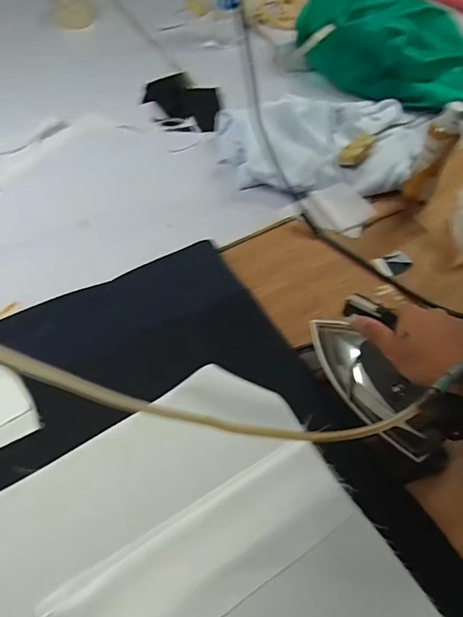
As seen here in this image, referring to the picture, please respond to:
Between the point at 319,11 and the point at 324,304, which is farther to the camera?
the point at 319,11

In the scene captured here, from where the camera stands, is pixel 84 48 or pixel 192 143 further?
pixel 84 48

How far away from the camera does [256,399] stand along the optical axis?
1.883 feet

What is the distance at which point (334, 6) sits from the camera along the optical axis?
3.385 feet

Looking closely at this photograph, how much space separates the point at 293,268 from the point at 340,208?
0.173 metres

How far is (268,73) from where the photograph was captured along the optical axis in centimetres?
106.4

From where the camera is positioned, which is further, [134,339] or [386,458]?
[134,339]

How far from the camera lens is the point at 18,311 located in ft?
2.166

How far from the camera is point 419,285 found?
0.756 metres

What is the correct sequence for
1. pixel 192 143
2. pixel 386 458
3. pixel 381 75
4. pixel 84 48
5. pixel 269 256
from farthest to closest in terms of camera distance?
pixel 84 48
pixel 381 75
pixel 192 143
pixel 269 256
pixel 386 458

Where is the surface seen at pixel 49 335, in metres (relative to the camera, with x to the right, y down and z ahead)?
(-0.281, 0.042, 0.673)

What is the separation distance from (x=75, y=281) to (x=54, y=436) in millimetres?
256

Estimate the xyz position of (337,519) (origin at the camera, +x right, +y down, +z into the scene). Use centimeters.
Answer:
(12.2, 24.1, 50.0)

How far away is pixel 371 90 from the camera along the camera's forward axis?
40.84 inches

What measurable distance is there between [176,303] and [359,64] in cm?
76.3

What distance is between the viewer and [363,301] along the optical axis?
491 mm

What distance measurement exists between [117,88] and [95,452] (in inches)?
43.27

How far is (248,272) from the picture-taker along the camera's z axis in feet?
2.362

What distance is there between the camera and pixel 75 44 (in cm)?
123.6

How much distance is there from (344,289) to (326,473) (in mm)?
296

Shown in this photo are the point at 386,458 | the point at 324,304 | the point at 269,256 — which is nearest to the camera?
the point at 386,458

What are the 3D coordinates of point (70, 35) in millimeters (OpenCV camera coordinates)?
(-452, -765, 1226)

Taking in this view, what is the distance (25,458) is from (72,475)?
6.2cm
